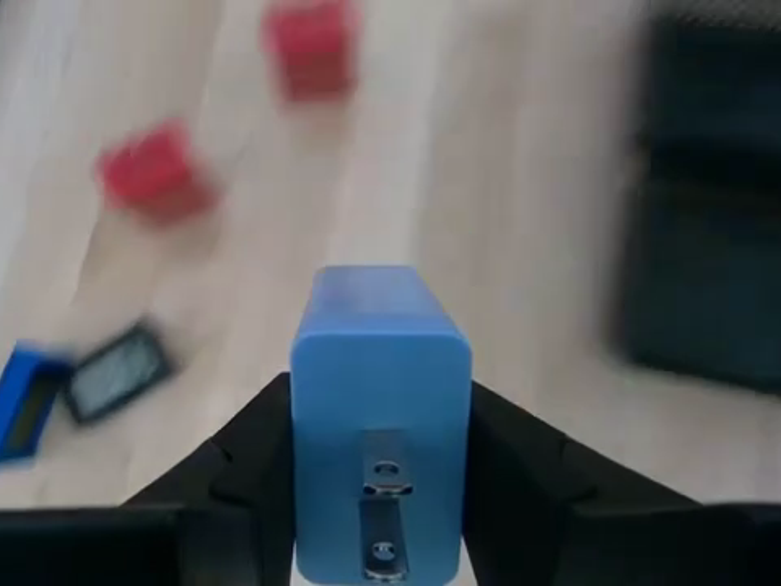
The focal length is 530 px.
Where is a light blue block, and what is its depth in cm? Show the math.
Position in the image: (381, 409)
Endpoints: (292, 426), (467, 426)
Apparent span = 467 - 292 = 175 px
True span ~ 2.8 cm
Depth = focal length * true span / apparent span = 530 * 2.8 / 175 = 8.5 cm
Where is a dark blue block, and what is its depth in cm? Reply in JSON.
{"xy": [21, 404], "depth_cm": 27.0}
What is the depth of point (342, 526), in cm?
8.5
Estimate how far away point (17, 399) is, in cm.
26.7
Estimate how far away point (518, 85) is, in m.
0.31
